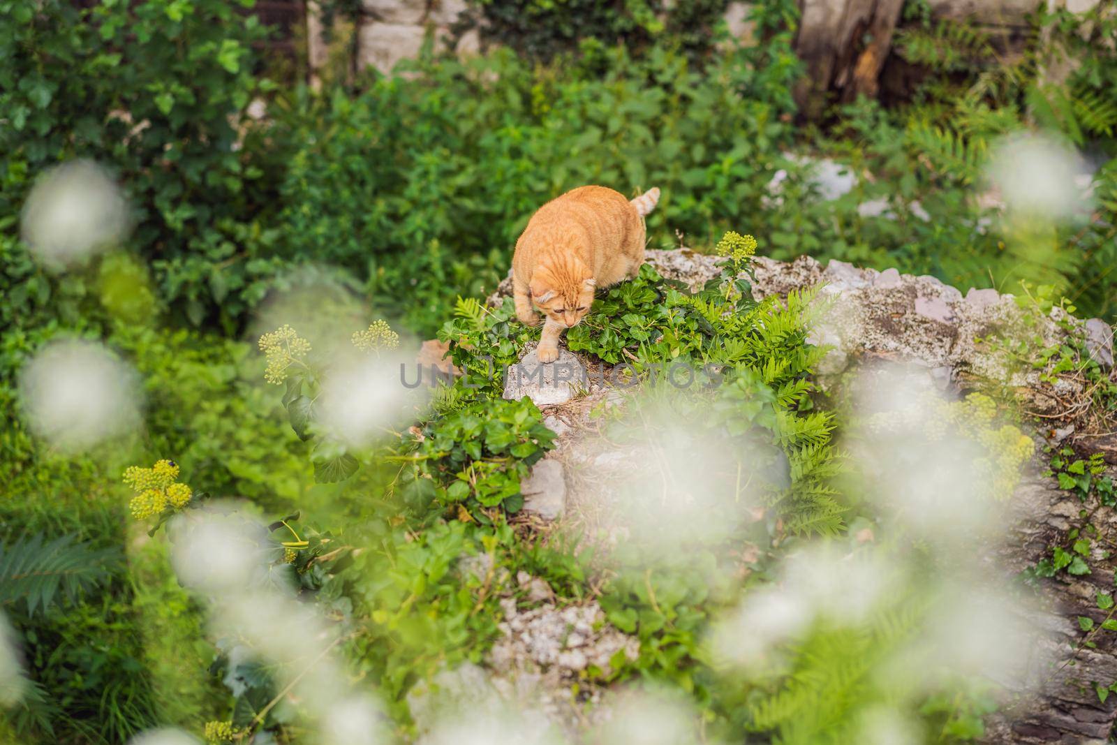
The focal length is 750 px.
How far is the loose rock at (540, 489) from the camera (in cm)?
223.8
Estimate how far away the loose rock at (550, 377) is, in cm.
260.0
